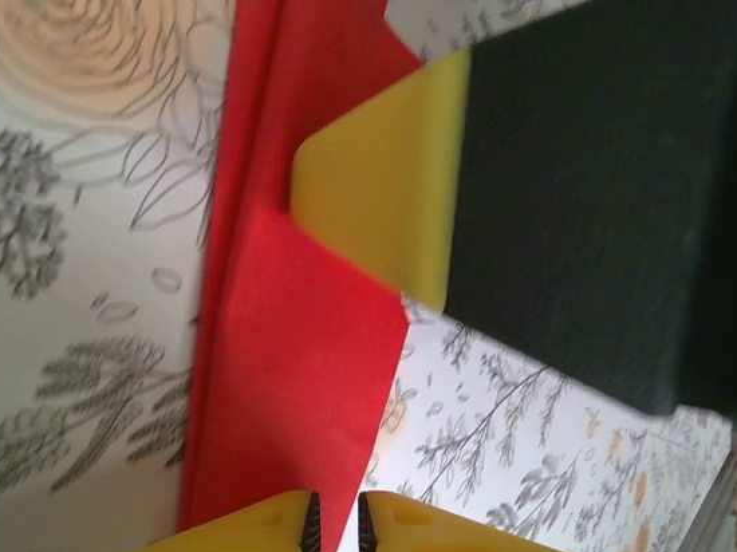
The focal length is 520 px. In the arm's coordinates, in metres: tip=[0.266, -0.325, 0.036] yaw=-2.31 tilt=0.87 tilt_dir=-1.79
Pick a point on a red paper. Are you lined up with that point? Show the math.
Red paper: pixel (300, 340)
Going straight down, the gripper lands at: (268, 484)
Error right in the picture ~ 0.008 m
Error up in the picture ~ 0.029 m
Picture right, in the arm's axes = (cos(yaw), sin(yaw)) = (cos(-2.31), sin(-2.31)) = (-0.674, -0.739)
Picture up, in the arm's axes = (-sin(yaw), cos(yaw)) = (0.739, -0.674)
Move = error right * picture right + error up * picture up = 0.008 * (-0.674, -0.739) + 0.029 * (0.739, -0.674) = (0.016, -0.025) m
Target = tip + move = (0.266, -0.325) + (0.016, -0.025) = (0.282, -0.350) m
Length of the move = sqrt(0.016**2 + (-0.025)**2) = 0.030 m
Lined up (within 0.02 m)? 0.030 >= 0.02, so no
